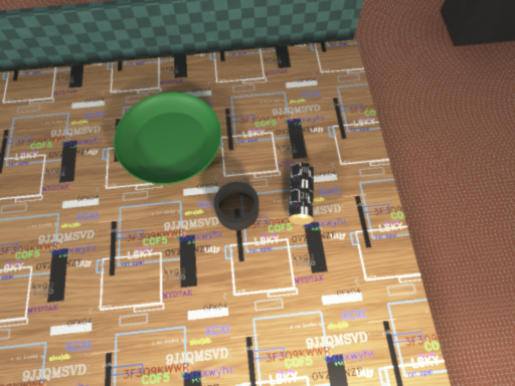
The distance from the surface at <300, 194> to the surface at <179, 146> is 32.2cm.
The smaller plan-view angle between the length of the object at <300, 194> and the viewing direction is 6°.
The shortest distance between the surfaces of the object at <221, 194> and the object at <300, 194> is 6.5cm.
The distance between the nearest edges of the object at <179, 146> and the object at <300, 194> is 17.1cm.
